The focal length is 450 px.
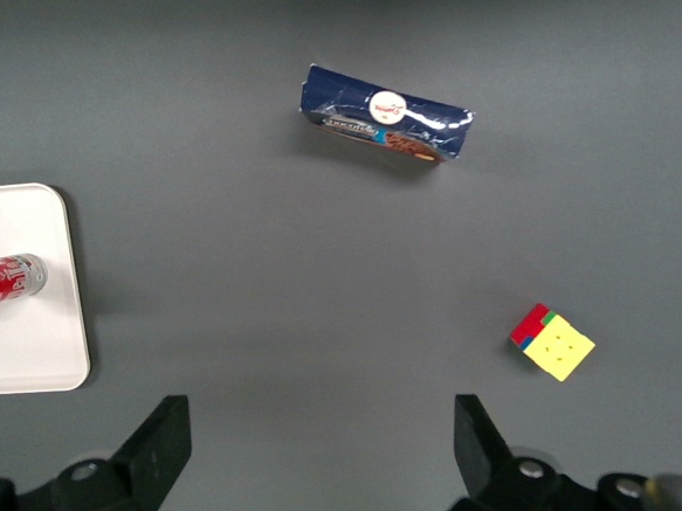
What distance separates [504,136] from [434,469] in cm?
42.7

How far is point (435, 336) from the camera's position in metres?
0.559

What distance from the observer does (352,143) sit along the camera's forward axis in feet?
1.746

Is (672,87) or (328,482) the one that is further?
(328,482)

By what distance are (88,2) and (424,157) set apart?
435 mm

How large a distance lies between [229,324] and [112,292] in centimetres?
15.4

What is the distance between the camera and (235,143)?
1.768 ft

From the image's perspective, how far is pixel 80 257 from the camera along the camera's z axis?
567 millimetres

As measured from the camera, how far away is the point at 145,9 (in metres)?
0.523

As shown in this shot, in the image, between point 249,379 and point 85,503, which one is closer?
point 85,503

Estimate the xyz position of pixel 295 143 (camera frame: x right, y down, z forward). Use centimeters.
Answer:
(-5.4, -13.4, 53.5)

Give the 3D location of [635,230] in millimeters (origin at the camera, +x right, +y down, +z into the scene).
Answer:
(352, -29, 529)

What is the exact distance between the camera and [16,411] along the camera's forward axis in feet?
1.966

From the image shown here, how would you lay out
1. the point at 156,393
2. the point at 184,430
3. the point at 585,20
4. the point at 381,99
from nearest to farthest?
the point at 184,430 → the point at 381,99 → the point at 585,20 → the point at 156,393

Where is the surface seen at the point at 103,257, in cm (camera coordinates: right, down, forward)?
(-29.8, 0.3, 56.6)

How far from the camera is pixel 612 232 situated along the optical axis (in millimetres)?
531

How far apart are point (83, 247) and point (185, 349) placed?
180 millimetres

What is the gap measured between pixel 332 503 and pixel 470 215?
0.414 m

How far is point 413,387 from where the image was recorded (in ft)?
1.866

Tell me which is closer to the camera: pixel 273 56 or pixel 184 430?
pixel 184 430

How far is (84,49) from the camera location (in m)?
0.532

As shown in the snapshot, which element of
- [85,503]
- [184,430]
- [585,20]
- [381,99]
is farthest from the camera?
[585,20]

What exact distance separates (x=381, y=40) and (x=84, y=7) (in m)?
0.353
